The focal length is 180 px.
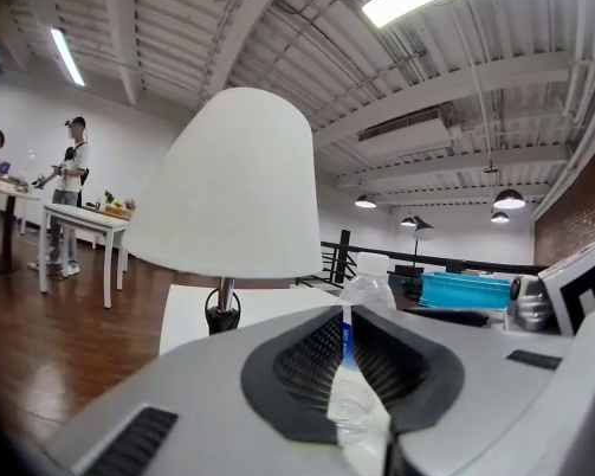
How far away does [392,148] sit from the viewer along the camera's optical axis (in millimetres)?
2308

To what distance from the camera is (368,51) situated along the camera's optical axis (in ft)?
3.71

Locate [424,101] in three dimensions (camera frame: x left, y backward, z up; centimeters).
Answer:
(-129.8, -126.3, 149.1)

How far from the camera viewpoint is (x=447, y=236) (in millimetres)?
3900

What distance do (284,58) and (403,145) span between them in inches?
80.16

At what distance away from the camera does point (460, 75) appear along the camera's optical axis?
0.83m

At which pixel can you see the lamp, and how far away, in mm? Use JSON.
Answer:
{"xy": [226, 186], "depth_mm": 128}

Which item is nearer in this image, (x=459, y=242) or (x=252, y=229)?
(x=252, y=229)

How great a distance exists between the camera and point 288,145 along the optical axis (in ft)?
0.51

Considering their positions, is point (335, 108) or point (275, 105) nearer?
point (275, 105)

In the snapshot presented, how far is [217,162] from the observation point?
5.05 inches

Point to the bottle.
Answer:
(362, 281)

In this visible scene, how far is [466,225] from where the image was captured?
11.332 ft

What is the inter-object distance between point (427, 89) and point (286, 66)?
1.68 metres

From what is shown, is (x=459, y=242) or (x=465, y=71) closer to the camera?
(x=465, y=71)

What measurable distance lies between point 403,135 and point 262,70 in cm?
212.0

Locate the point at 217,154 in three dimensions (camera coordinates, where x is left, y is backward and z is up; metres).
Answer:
(0.065, -0.129, 0.062)

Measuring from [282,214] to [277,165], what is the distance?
4.3cm

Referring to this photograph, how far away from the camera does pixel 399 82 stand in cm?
136.3
